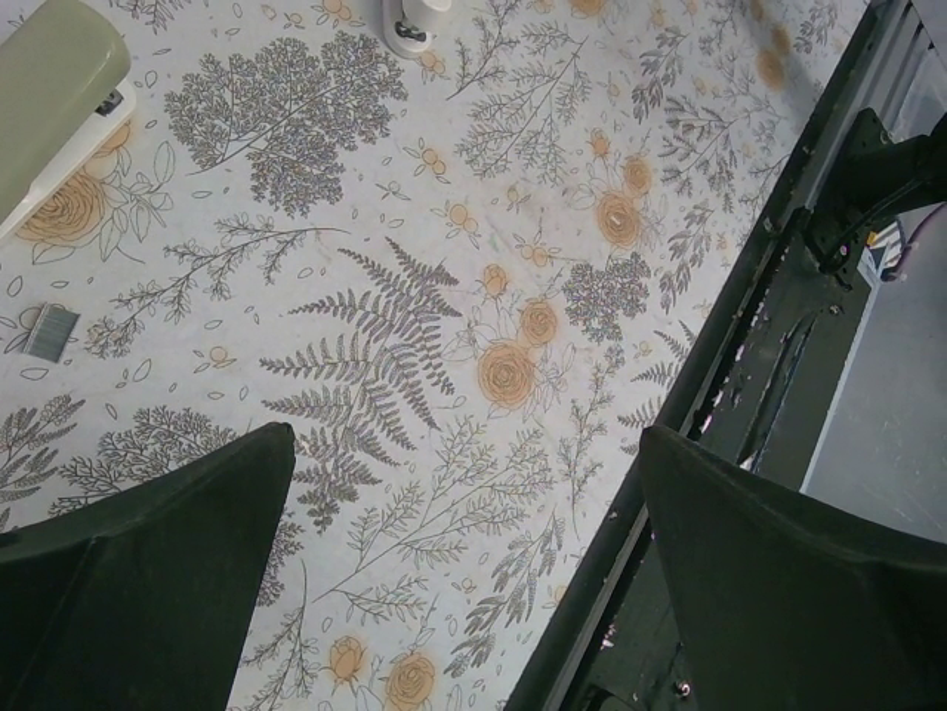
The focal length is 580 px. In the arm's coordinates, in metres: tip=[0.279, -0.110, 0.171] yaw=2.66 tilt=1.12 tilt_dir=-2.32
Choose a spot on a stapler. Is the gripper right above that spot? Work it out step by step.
Stapler: pixel (67, 92)
Where the gripper would land: (314, 450)
Error right in the picture ≈ -0.110 m
Error up in the picture ≈ 0.126 m
Picture right, in the arm's axes = (cos(yaw), sin(yaw)) = (cos(2.66), sin(2.66)) = (-0.886, 0.463)
Picture up, in the arm's axes = (-sin(yaw), cos(yaw)) = (-0.463, -0.886)
Move = error right × picture right + error up × picture up = -0.110 × (-0.886, 0.463) + 0.126 × (-0.463, -0.886) = (0.039, -0.163) m
Target = tip + move = (0.279, -0.110) + (0.039, -0.163) = (0.318, -0.273) m
Distance to move = √(0.039² + (-0.163)²) = 0.168 m
Lined up (within 0.02 m)? 0.168 ≥ 0.02, so no
